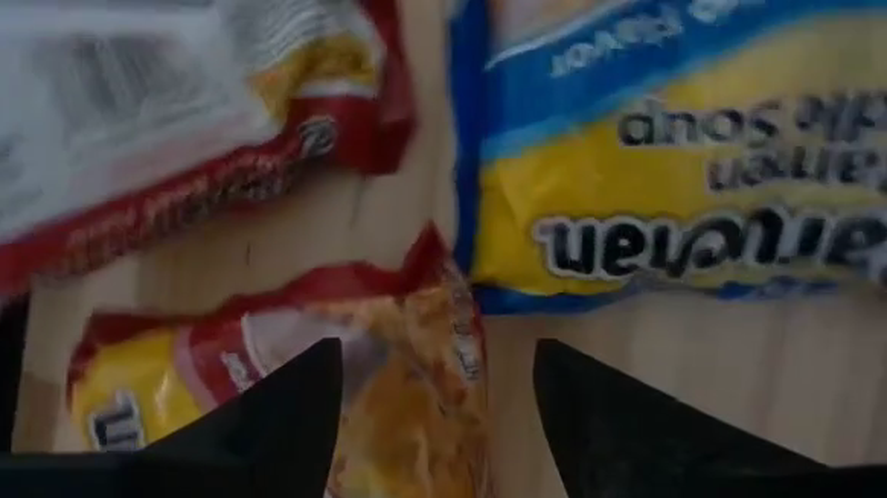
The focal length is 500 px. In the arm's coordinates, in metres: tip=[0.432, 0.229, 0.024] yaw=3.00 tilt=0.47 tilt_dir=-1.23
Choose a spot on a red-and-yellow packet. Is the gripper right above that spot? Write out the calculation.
Red-and-yellow packet: at (400, 411)
Where the gripper would land: (450, 363)
Gap right in the picture ≈ -0.011 m
Gap up in the picture ≈ -0.011 m
Picture right, in the arm's axes = (cos(yaw), sin(yaw)) = (cos(3.00), sin(3.00)) = (-0.990, 0.141)
Picture up, in the arm's axes = (-sin(yaw), cos(yaw)) = (-0.141, -0.990)
Move = gap right · picture right + gap up · picture up = -0.011 · (-0.990, 0.141) + (-0.011) · (-0.141, -0.990) = (0.012, 0.009) m
New position = tip + move = (0.432, 0.229) + (0.012, 0.009) = (0.444, 0.238) m
Length of the move = √(0.012² + 0.009²) = 0.015 m
Lined up (within 0.02 m)? 0.015 < 0.02, so yes
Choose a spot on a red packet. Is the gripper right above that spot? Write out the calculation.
Red packet: at (142, 122)
Where the gripper would land: (450, 363)
Gap right in the picture ≈ -0.062 m
Gap up in the picture ≈ 0.053 m
Picture right, in the arm's axes = (cos(yaw), sin(yaw)) = (cos(3.00), sin(3.00)) = (-0.990, 0.141)
Picture up, in the arm's axes = (-sin(yaw), cos(yaw)) = (-0.141, -0.990)
Move = gap right · picture right + gap up · picture up = -0.062 · (-0.990, 0.141) + 0.053 · (-0.141, -0.990) = (0.054, -0.061) m
New position = tip + move = (0.432, 0.229) + (0.054, -0.061) = (0.486, 0.168) m
Length of the move = √(0.054² + (-0.061)²) = 0.081 m
Lined up (within 0.02 m)? 0.081 ≥ 0.02, so no
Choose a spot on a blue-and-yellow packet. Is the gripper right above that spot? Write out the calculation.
Blue-and-yellow packet: at (674, 169)
Where the gripper would land: (450, 363)
Gap right in the picture ≈ 0.046 m
Gap up in the picture ≈ 0.040 m
Picture right, in the arm's axes = (cos(yaw), sin(yaw)) = (cos(3.00), sin(3.00)) = (-0.990, 0.141)
Picture up, in the arm's axes = (-sin(yaw), cos(yaw)) = (-0.141, -0.990)
Move = gap right · picture right + gap up · picture up = 0.046 · (-0.990, 0.141) + 0.040 · (-0.141, -0.990) = (-0.051, -0.033) m
New position = tip + move = (0.432, 0.229) + (-0.051, -0.033) = (0.381, 0.196) m
Length of the move = √((-0.051)² + (-0.033)²) = 0.061 m
Lined up (within 0.02 m)? 0.061 ≥ 0.02, so no
